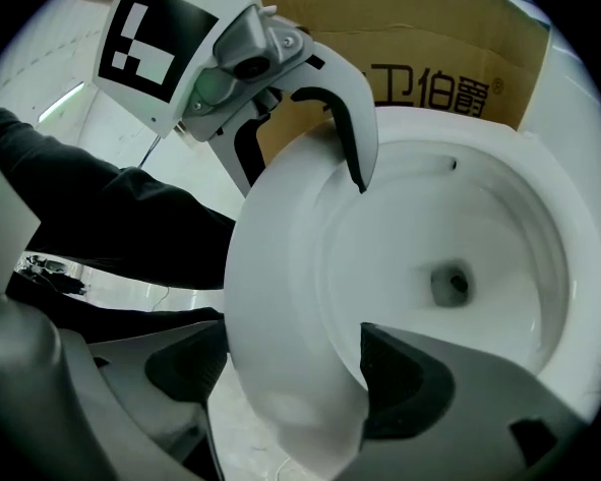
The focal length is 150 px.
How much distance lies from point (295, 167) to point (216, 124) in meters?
0.064

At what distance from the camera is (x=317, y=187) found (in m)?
0.111

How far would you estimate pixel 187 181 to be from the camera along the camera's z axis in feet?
4.105

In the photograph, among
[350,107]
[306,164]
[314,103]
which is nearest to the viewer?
[350,107]

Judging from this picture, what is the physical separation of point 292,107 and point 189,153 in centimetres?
196.4

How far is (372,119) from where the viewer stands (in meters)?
0.075

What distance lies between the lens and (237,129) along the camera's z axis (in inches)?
3.37

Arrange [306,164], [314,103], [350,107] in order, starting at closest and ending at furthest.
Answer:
[350,107] < [306,164] < [314,103]

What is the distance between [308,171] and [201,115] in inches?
3.36

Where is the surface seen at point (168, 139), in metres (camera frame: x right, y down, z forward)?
(-1.433, -1.129, 1.174)

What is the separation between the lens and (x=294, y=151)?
111mm

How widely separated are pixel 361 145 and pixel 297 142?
51 mm

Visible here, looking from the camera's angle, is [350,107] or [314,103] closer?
[350,107]

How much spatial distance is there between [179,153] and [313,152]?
2.067m

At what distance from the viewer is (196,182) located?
3.992 feet

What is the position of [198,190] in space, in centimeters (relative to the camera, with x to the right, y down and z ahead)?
(-88.6, -44.5, 115.6)

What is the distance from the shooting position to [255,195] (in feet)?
0.351

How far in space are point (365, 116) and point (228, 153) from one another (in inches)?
3.81

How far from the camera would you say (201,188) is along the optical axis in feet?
3.817

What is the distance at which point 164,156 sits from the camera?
3.856 ft

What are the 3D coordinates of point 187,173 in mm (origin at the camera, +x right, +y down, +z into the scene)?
(-1176, -719, 1310)

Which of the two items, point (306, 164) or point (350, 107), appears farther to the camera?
point (306, 164)
